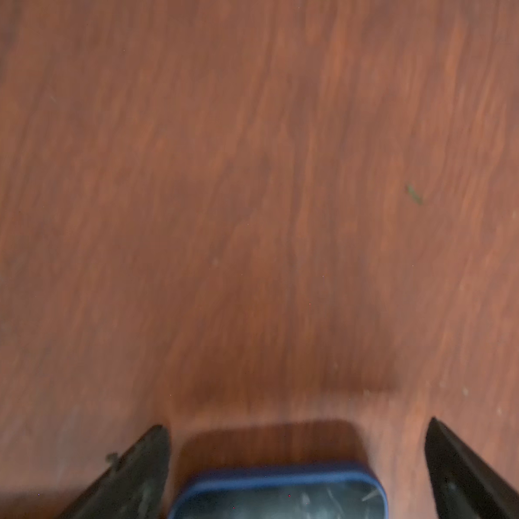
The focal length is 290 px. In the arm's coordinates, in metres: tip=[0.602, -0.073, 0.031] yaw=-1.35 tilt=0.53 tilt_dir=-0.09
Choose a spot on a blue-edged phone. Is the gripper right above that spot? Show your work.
Blue-edged phone: at (277, 492)
Where the gripper would land: (294, 413)
Gap right in the image ≈ -0.008 m
Gap up in the image ≈ -0.020 m
Image right, in the arm's axes = (cos(yaw), sin(yaw)) = (cos(-1.35), sin(-1.35)) = (0.219, -0.976)
Image up, in the arm's axes = (-sin(yaw), cos(yaw)) = (0.976, 0.219)
Move = gap right × image right + gap up × image up = -0.008 × (0.219, -0.976) + (-0.020) × (0.976, 0.219) = (-0.021, 0.003) m
Target = tip + move = (0.602, -0.073) + (-0.021, 0.003) = (0.581, -0.070) m
Length of the move = √((-0.021)² + 0.003²) = 0.021 m
Lined up (within 0.02 m)? 0.021 ≥ 0.02, so no
